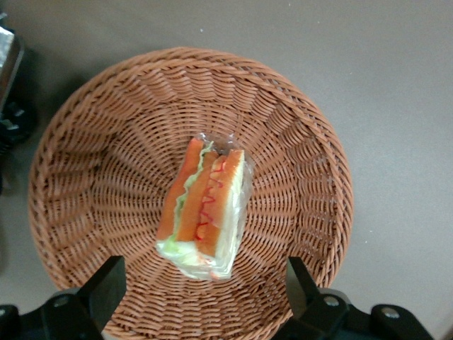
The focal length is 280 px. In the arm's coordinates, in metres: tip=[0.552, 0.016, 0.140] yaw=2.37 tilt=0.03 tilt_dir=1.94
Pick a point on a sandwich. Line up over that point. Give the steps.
Sandwich: at (204, 209)
Going straight down, the gripper lands at: (208, 259)
Offset right in the image: about -0.003 m
Offset up in the image: about 0.023 m
Image right, in the arm's axes = (cos(yaw), sin(yaw)) = (cos(2.37), sin(2.37)) = (-0.717, 0.697)
Image up, in the arm's axes = (-sin(yaw), cos(yaw)) = (-0.697, -0.717)
Move = offset right * image right + offset up * image up = -0.003 * (-0.717, 0.697) + 0.023 * (-0.697, -0.717) = (-0.014, -0.019) m
Goal = tip + move = (0.552, 0.016) + (-0.014, -0.019) = (0.538, -0.003) m
Length of the move = sqrt((-0.014)^2 + (-0.019)^2) = 0.024 m
Lined up before the move (within 0.02 m)? 0.024 >= 0.02, so no
